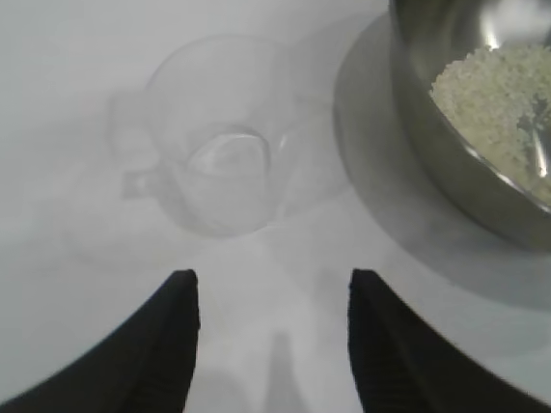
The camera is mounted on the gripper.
Need depth of the spot at (492, 150) from the camera. In metres, please.
Answer: 0.276 m
What is the distance between the camera and the spot at (409, 197)? In metres, please.
Answer: 0.272 m
Can you tell me whether the spot at (213, 0) or the spot at (429, 412) is closer to the camera?
Answer: the spot at (429, 412)
Give me the depth of the spot at (255, 385). In metres, please.
Answer: 0.231 m
What's the camera's distance to the spot at (114, 292)? In metres, please.
Answer: 0.243 m
Not the pixel distance, the real one: how far is the spot at (409, 197) from the spot at (114, 292)? In metres, please.
Answer: 0.160 m
